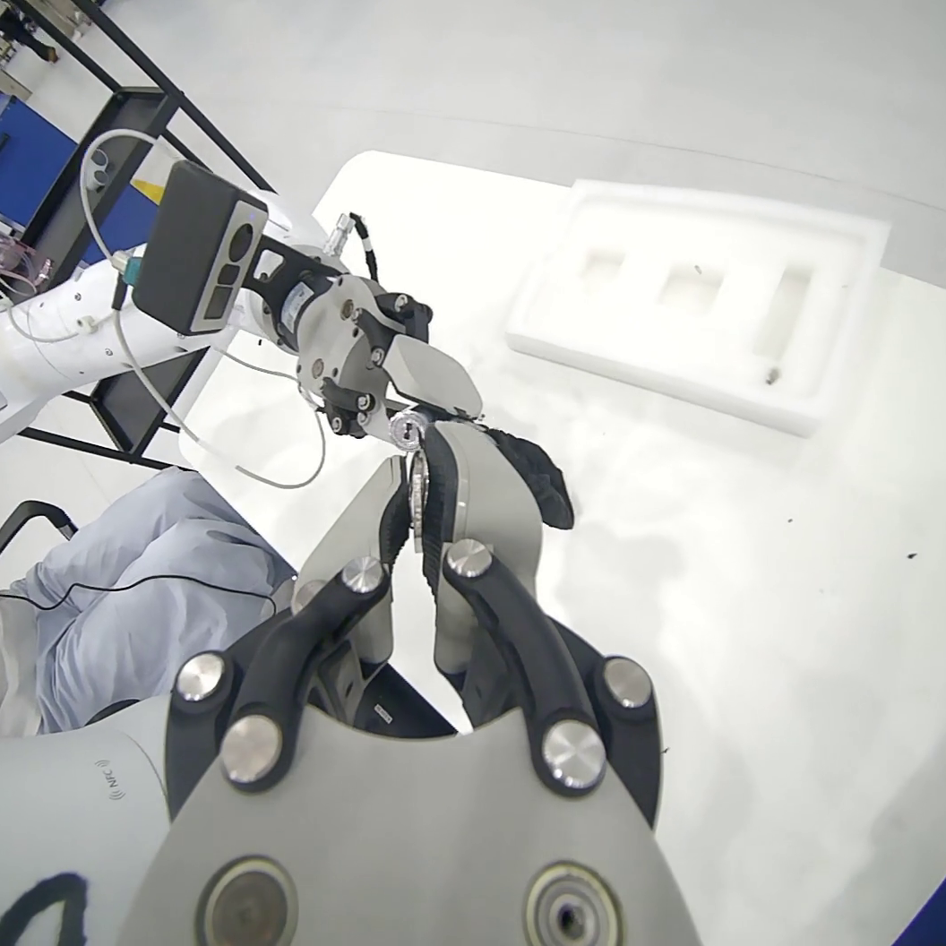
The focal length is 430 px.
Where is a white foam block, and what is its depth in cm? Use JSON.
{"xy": [731, 304], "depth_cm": 39.5}
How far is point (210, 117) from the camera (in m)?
2.087
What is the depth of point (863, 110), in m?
0.921
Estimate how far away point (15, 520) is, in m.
0.787
